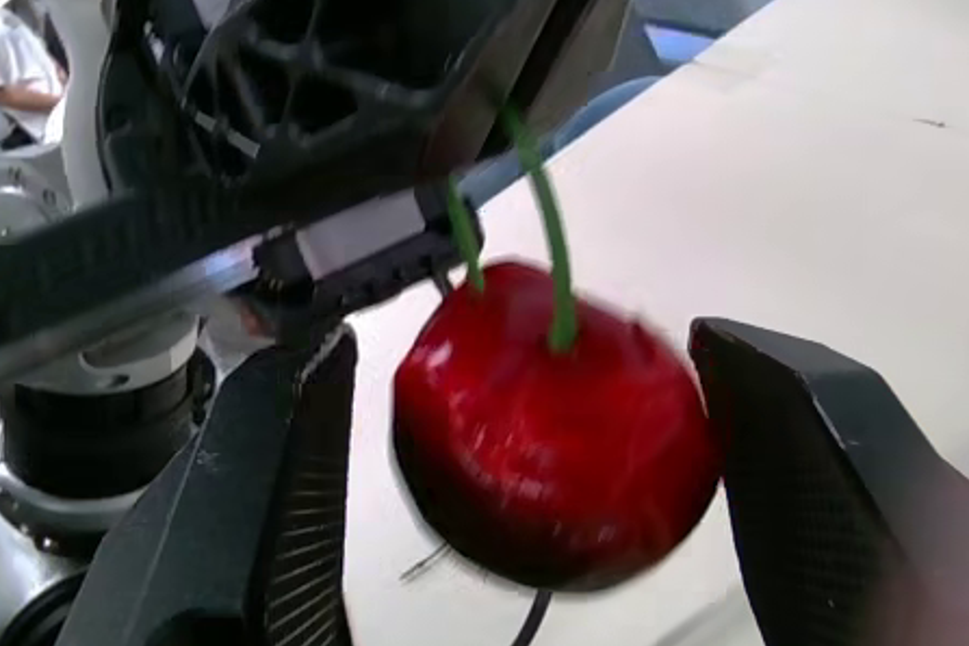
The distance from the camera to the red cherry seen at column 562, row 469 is 8 cm.
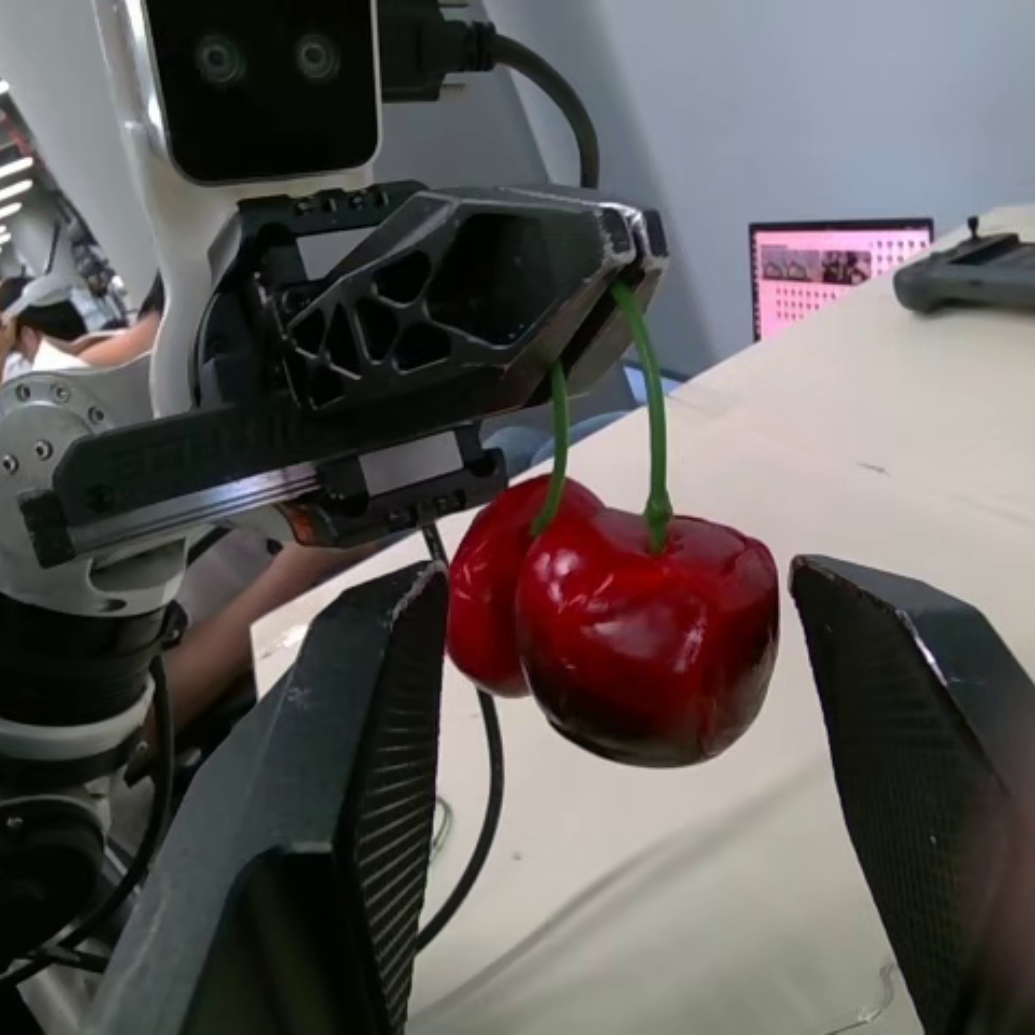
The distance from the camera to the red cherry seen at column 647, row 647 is 8 cm.
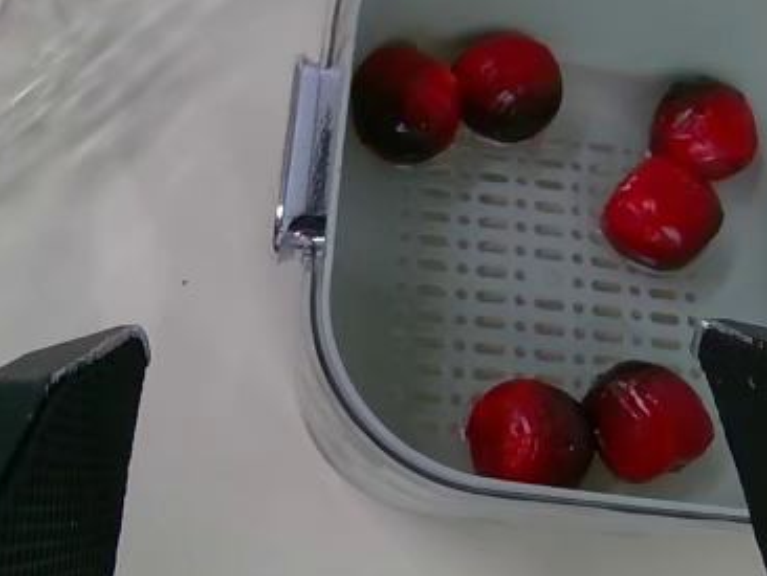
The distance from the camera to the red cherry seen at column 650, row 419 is 21 cm.
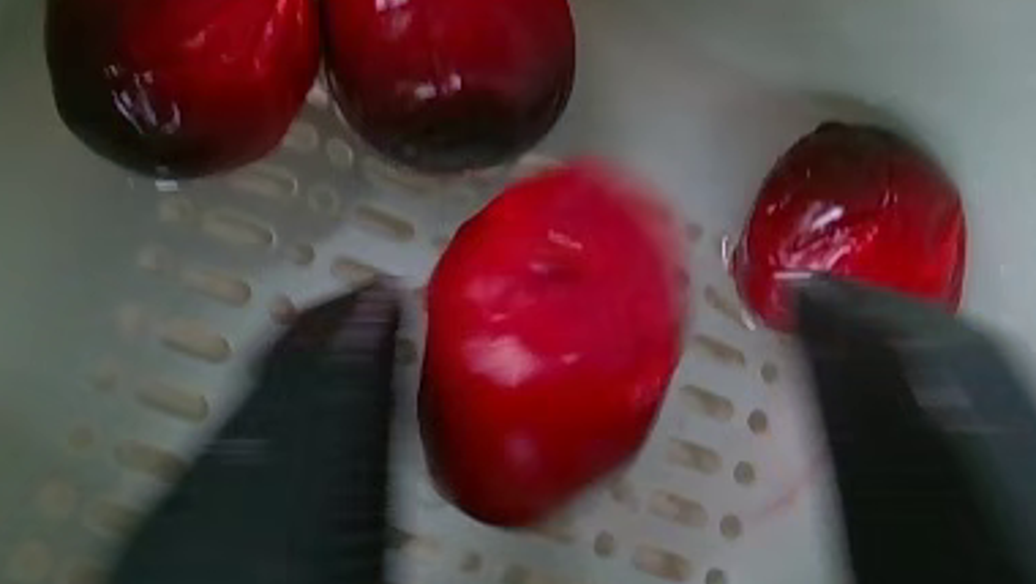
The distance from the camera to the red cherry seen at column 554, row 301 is 9 cm.
